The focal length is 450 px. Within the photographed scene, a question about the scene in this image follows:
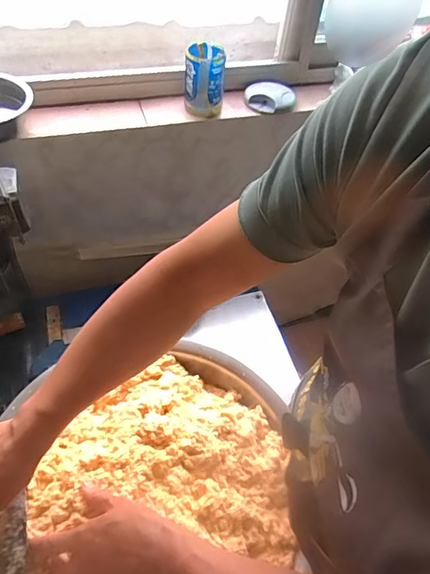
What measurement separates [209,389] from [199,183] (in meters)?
0.568

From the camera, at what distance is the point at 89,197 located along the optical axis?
1053mm

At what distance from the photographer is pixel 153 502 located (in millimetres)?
552

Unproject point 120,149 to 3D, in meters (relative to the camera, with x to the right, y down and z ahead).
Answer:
(-0.207, -0.301, 0.987)

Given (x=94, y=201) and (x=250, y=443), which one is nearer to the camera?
(x=250, y=443)

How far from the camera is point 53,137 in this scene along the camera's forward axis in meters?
0.912

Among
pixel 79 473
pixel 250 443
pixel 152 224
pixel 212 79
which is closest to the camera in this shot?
pixel 79 473

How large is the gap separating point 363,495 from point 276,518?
292 mm

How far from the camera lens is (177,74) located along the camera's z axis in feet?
3.398

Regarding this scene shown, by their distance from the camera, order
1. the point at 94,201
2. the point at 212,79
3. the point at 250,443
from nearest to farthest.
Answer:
the point at 250,443 → the point at 212,79 → the point at 94,201

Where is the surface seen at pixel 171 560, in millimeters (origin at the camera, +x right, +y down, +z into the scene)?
(-43, 275, 460)

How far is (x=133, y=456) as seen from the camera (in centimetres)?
58.9

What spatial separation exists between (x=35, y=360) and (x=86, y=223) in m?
0.343

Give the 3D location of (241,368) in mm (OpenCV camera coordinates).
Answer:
(42, 130, 724)

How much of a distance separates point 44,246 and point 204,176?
16.83 inches

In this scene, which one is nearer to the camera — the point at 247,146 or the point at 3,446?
the point at 3,446

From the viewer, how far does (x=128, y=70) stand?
1.029m

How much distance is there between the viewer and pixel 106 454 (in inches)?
23.84

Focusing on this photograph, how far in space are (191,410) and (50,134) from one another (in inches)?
24.67

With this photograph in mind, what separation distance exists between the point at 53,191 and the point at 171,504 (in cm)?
72.4

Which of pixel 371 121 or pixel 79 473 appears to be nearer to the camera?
pixel 371 121

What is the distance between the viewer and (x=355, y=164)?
0.307 meters

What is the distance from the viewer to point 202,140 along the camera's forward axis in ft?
3.396
